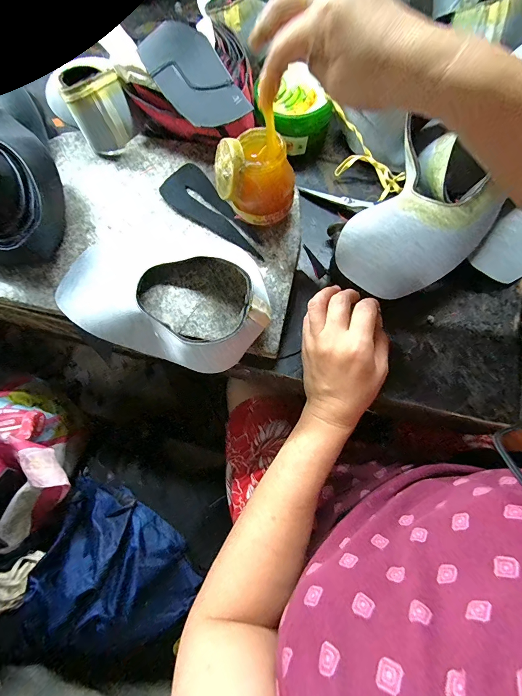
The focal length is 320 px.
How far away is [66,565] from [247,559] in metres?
0.279

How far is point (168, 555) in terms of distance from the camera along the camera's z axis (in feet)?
1.331

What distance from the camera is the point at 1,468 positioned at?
0.418 metres

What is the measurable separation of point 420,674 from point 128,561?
0.351 meters

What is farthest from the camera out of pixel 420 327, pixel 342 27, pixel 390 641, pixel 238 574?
pixel 420 327

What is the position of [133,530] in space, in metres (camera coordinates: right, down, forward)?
(-0.162, 0.231, 0.407)

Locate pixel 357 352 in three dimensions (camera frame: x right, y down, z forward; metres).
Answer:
(0.086, 0.004, 0.286)

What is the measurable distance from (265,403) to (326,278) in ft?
0.790

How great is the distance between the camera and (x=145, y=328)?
1.137 ft

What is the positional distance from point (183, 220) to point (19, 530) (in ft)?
1.506

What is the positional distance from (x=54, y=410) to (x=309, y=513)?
42.7 centimetres

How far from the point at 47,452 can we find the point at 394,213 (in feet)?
1.616

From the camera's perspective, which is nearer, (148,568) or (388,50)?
(388,50)

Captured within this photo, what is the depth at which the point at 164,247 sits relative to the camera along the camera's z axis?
1.261 ft

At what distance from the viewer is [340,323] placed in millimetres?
299

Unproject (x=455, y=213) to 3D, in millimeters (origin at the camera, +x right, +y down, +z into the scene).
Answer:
(189, -130, 312)

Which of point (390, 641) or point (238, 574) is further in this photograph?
point (238, 574)

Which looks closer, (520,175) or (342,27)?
(342,27)

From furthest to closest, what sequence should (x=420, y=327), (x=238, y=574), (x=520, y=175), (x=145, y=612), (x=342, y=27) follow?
(x=145, y=612) > (x=420, y=327) > (x=238, y=574) > (x=520, y=175) > (x=342, y=27)

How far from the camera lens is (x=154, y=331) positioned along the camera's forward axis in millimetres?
347

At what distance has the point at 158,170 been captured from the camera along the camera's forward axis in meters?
0.427

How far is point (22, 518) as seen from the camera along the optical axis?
42.7 cm

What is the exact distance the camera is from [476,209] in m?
0.310
